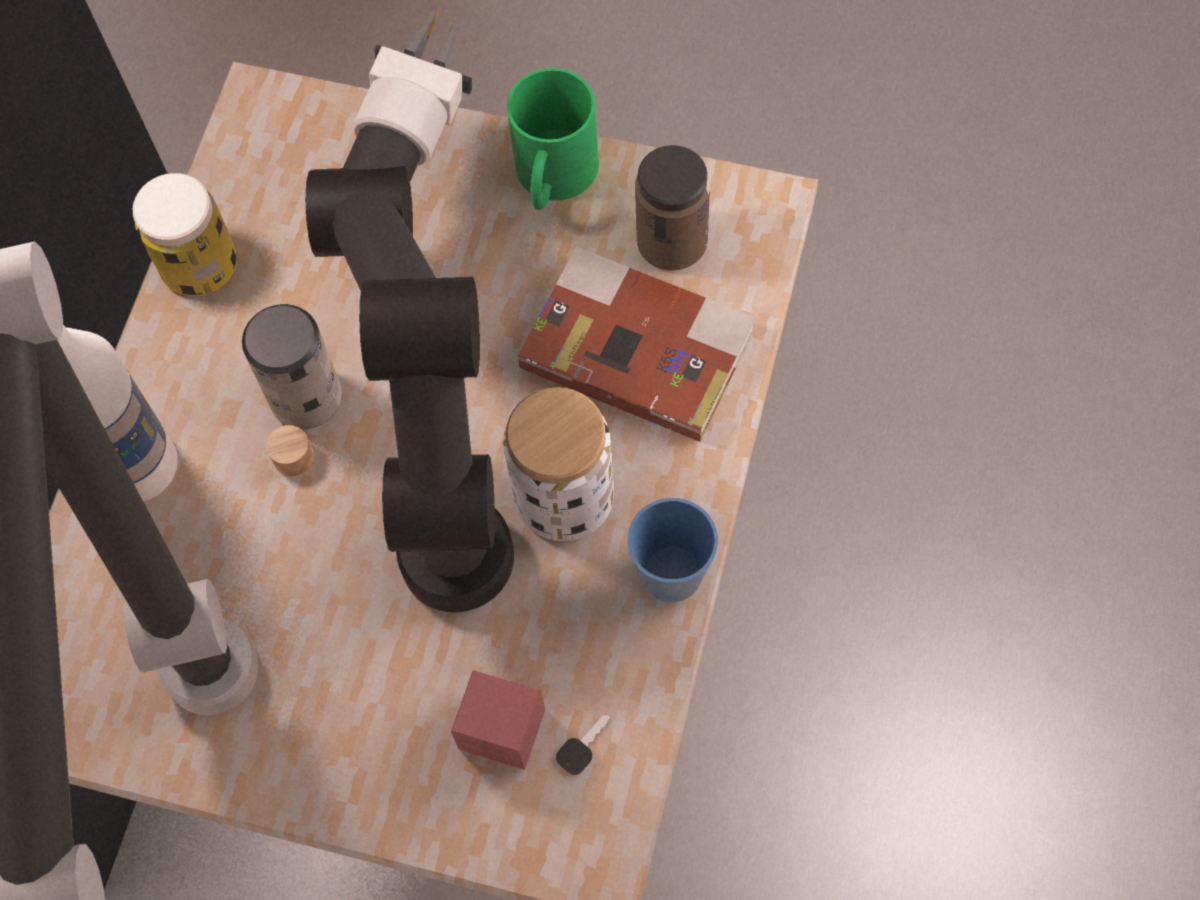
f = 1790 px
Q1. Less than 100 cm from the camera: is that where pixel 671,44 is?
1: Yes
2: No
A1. 2

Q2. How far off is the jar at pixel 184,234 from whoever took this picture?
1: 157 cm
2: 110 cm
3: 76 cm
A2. 1

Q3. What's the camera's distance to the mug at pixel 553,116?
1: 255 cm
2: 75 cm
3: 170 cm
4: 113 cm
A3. 3

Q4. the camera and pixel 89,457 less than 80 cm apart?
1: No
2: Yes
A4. 1

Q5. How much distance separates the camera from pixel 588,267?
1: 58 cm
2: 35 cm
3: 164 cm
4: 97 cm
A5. 3

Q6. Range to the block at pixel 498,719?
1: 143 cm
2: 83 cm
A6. 1

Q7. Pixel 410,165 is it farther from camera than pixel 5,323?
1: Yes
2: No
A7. 1

